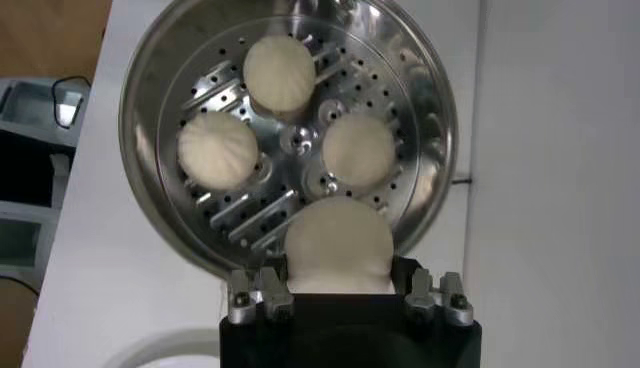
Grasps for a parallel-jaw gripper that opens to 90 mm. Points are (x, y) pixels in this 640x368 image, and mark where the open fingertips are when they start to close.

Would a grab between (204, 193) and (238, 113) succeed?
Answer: Yes

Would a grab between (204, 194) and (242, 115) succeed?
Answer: Yes

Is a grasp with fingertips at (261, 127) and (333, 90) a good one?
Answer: No

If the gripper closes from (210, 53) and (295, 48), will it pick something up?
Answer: No

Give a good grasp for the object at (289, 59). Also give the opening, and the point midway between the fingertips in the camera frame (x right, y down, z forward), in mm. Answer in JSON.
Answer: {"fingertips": [[236, 79], [322, 78]], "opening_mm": 90, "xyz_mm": [-46, -113, 347]}

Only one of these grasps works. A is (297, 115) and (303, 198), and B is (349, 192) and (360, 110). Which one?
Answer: B

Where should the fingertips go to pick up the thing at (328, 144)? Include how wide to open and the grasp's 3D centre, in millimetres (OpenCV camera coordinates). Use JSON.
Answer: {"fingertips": [[327, 120], [385, 182]], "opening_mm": 90, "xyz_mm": [34, -36, 346]}

